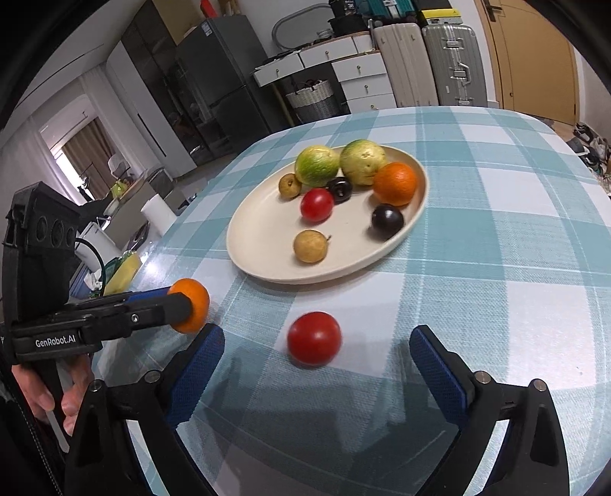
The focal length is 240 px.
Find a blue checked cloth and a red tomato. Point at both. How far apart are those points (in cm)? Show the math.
Blue checked cloth: pixel (496, 267), depth ≈ 12.8 cm
Red tomato: pixel (314, 338), depth ≈ 12.1 cm
Gap in the image plane ≈ 13.1 cm
Depth gap = 12.8 − 12.1 = 0.7 cm
Distance = √(gap in the image plane² + depth gap²) = √(13.1² + 0.7²) = 13.1 cm
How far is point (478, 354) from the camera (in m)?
0.102
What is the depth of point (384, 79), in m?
1.123
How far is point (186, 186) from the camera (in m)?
2.338
